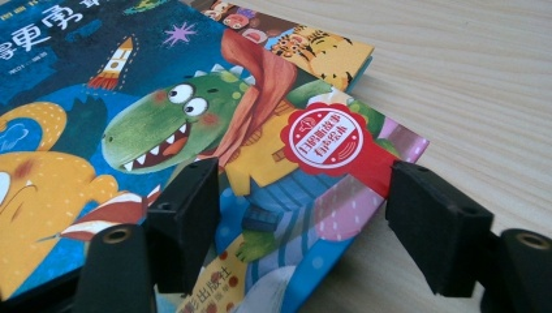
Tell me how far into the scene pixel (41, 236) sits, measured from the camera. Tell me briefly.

Around 3.7 inches.

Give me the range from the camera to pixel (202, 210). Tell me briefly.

Maybe 3.1 inches.

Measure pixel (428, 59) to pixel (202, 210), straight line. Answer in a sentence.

I'd say 7.3 inches.

